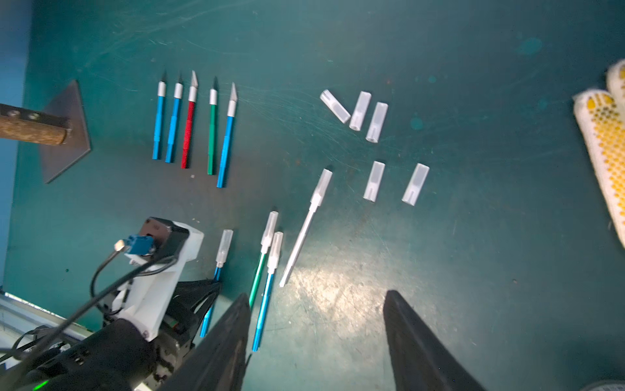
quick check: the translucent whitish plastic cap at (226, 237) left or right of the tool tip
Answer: left
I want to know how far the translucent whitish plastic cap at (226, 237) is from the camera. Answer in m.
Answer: 0.294
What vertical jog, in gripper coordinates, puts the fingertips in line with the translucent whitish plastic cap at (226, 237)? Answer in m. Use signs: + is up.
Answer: -0.103
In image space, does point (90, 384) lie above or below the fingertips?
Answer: below
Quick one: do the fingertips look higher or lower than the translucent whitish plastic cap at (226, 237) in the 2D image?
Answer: lower
